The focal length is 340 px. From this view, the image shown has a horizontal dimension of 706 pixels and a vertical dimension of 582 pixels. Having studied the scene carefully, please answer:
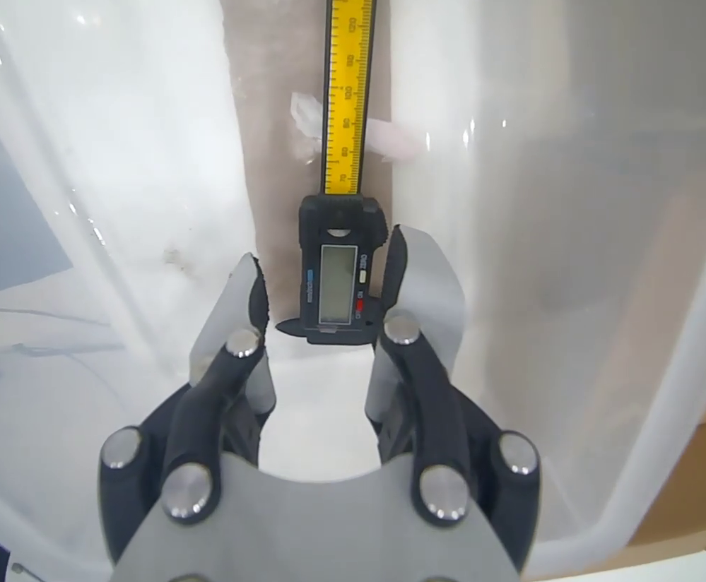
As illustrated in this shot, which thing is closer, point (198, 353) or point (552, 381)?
point (198, 353)

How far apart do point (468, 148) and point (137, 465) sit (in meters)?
0.143

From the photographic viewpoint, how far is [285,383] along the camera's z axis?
0.201 metres

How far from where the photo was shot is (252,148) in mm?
126

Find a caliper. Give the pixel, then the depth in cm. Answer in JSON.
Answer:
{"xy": [348, 44], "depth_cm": 10.2}

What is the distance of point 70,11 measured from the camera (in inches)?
3.75

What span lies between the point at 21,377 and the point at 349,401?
20.7 cm

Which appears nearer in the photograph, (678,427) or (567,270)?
(678,427)

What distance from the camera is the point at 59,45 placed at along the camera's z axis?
0.100m

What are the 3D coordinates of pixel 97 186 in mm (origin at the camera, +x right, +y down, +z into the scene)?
(-109, -44, 130)

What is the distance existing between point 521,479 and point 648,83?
149mm

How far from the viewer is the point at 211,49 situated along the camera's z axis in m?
0.107

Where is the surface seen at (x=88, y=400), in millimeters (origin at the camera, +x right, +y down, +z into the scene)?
(-169, 72, 203)

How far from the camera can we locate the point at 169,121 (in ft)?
0.389

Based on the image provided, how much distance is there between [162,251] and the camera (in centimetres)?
14.9

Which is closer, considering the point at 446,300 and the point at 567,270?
the point at 446,300

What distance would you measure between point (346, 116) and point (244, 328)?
0.080m

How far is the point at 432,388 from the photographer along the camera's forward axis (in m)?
0.078
